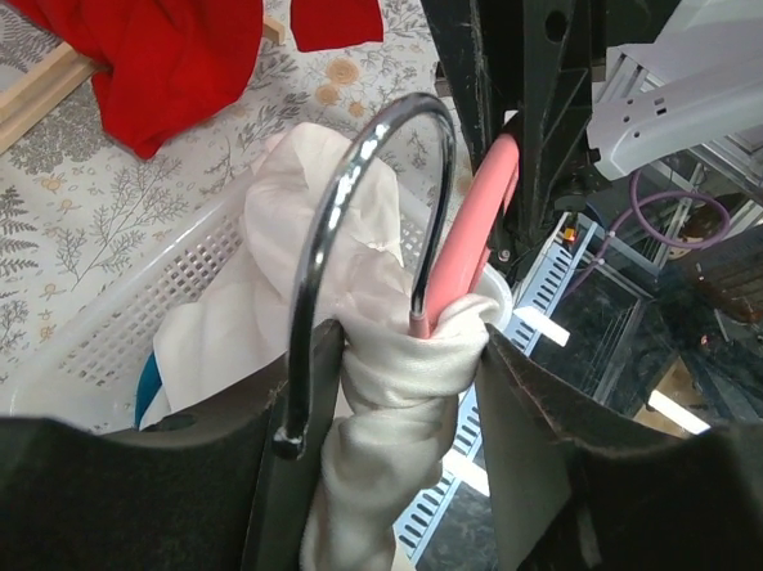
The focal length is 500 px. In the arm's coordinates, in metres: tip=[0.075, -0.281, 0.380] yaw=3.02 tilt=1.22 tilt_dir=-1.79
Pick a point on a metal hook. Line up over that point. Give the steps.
Metal hook: at (337, 194)
Spot straight below the gripper: (401, 331)
Offset right in the image: about -0.028 m
Offset up in the image: about 0.007 m
Image right, in the arm's axes = (cos(yaw), sin(yaw)) = (cos(3.02), sin(3.02)) = (-0.993, 0.121)
Image up, in the arm's axes = (-sin(yaw), cos(yaw)) = (-0.121, -0.993)
Move = offset right * image right + offset up * image up = -0.028 * (-0.993, 0.121) + 0.007 * (-0.121, -0.993) = (0.027, -0.010) m
Goal = tip + move = (0.075, -0.281) + (0.027, -0.010) = (0.102, -0.291) m
Length of the move = sqrt(0.027^2 + (-0.010)^2) = 0.029 m
Lined up to begin with (within 0.02 m)? 0.029 >= 0.02, so no
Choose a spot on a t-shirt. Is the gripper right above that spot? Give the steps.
T-shirt: at (386, 470)
Spot straight below the gripper: (401, 331)
Offset right in the image: about -0.009 m
Offset up in the image: about -0.037 m
Image right, in the arm's axes = (cos(yaw), sin(yaw)) = (cos(3.02), sin(3.02)) = (-0.993, 0.121)
Image up, in the arm's axes = (-sin(yaw), cos(yaw)) = (-0.121, -0.993)
Move = offset right * image right + offset up * image up = -0.009 * (-0.993, 0.121) + (-0.037) * (-0.121, -0.993) = (0.013, 0.036) m
Goal = tip + move = (0.075, -0.281) + (0.013, 0.036) = (0.088, -0.245) m
Length of the move = sqrt(0.013^2 + 0.036^2) = 0.038 m
Lined up (within 0.02 m)? 0.038 >= 0.02, so no
